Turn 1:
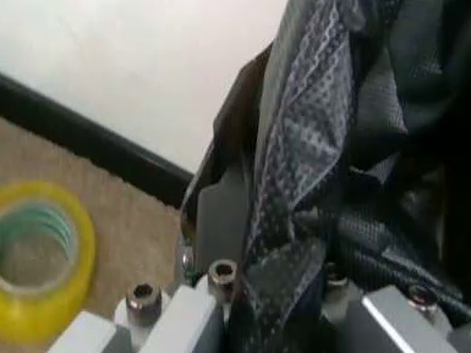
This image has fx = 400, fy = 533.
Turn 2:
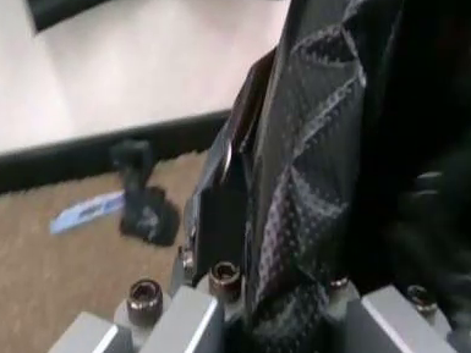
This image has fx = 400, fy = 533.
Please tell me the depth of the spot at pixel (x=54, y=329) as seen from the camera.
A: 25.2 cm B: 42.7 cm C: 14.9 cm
B: 42.7 cm
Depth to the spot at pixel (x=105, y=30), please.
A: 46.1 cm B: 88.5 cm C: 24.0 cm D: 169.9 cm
A: 46.1 cm
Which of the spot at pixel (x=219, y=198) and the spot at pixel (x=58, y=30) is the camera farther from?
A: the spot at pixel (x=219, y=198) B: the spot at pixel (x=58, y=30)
B: the spot at pixel (x=58, y=30)
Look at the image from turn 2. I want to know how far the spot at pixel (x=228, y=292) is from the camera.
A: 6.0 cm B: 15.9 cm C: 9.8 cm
C: 9.8 cm
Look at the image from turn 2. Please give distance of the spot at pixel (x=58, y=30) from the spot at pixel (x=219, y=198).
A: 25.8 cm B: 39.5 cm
B: 39.5 cm
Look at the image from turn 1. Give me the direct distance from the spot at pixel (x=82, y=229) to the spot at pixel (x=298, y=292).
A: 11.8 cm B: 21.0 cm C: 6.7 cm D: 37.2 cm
D: 37.2 cm
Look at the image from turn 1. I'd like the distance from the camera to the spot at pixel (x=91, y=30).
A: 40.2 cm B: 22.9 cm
A: 40.2 cm
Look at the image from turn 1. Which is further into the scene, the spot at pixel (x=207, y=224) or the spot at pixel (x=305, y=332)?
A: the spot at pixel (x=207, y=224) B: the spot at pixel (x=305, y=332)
A: the spot at pixel (x=207, y=224)
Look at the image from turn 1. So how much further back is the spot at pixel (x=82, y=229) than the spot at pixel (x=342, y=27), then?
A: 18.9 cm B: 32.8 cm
B: 32.8 cm
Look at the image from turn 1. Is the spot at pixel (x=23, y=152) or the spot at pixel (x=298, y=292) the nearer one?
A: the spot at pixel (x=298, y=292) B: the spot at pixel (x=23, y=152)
A: the spot at pixel (x=298, y=292)
